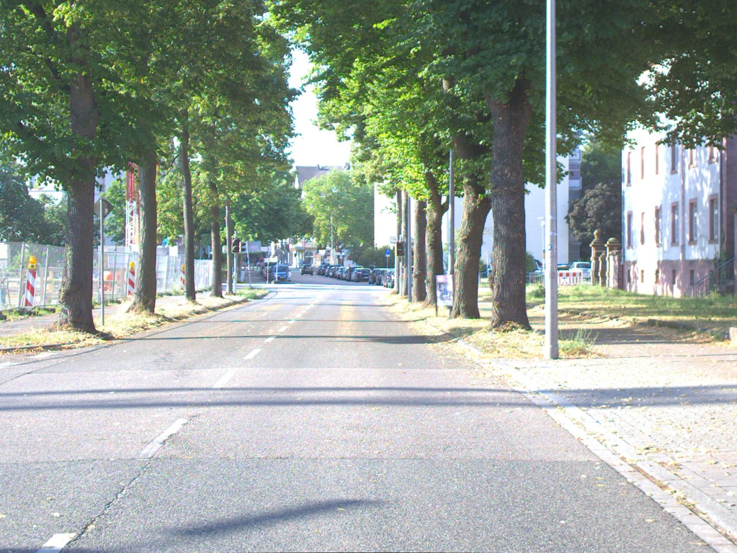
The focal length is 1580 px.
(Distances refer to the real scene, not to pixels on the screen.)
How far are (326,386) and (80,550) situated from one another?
9.43 meters

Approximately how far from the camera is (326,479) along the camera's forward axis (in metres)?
10.1

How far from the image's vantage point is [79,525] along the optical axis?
8.40m

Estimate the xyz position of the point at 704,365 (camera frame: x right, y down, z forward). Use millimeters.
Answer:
(4158, 1095, 19545)

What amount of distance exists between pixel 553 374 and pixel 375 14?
87.0 feet

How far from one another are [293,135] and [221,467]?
48.5 m

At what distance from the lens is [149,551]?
25.4 feet

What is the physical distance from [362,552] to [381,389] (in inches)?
351

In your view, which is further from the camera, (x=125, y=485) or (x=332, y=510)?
(x=125, y=485)

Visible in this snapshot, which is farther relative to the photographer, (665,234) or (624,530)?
(665,234)

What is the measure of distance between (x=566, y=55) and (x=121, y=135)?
10444 millimetres

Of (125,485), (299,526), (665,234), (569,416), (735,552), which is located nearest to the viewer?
(735,552)

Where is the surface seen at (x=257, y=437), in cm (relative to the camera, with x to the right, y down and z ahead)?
(-87, 126, 1240)

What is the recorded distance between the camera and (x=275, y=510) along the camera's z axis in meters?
8.94

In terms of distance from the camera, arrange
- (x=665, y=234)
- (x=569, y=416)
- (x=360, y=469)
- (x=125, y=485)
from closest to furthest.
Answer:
(x=125, y=485) → (x=360, y=469) → (x=569, y=416) → (x=665, y=234)

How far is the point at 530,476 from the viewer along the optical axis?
10267 mm

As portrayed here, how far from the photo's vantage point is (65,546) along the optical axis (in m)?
7.85

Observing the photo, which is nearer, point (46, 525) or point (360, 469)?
point (46, 525)

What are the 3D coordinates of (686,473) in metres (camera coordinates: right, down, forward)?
(2.12, 1.30, 10.57)

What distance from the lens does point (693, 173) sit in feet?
236

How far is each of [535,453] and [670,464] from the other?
1010mm

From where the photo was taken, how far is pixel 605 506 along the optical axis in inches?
360

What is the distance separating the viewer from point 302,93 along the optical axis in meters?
57.6
